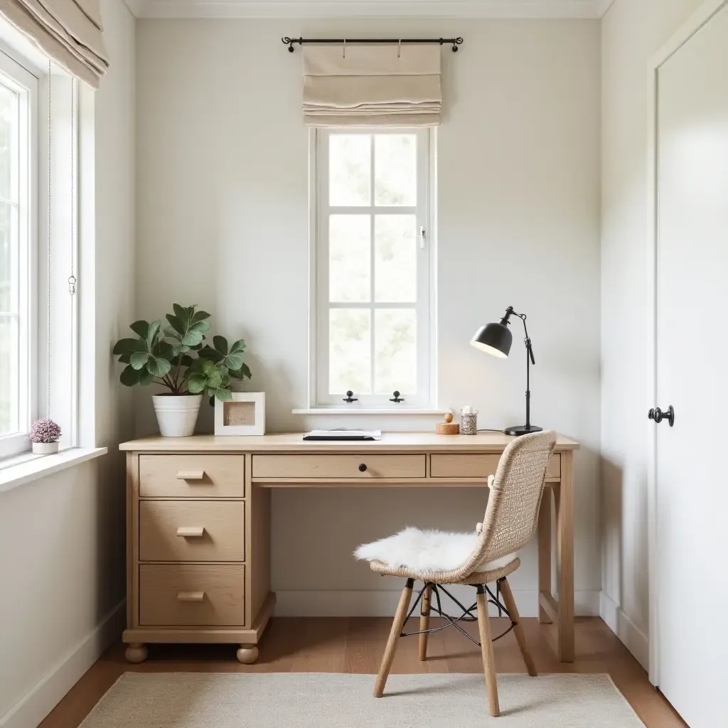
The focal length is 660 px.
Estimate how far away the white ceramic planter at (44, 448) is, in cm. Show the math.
Edge pixels: (32, 448), (58, 447)
True size ~ 9.0 cm
Size in pixels = sqrt((58 - 32)**2 + (448 - 447)**2) = 26 px
Distance = focal length * true size / size in pixels = 660 * 9.0 / 26 = 228.5 cm
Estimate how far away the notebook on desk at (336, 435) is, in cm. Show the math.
Edge pixels: (303, 435), (381, 434)
True size ~ 30.7 cm
Size in pixels = sqrt((381 - 303)**2 + (435 - 434)**2) = 78 px
Distance = focal length * true size / size in pixels = 660 * 30.7 / 78 = 259.8 cm
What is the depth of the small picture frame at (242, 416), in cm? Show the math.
Edge pixels: (214, 413), (265, 413)
True size ~ 20.9 cm
Size in pixels = 265 - 214 = 51 px
Distance = focal length * true size / size in pixels = 660 * 20.9 / 51 = 270.5 cm
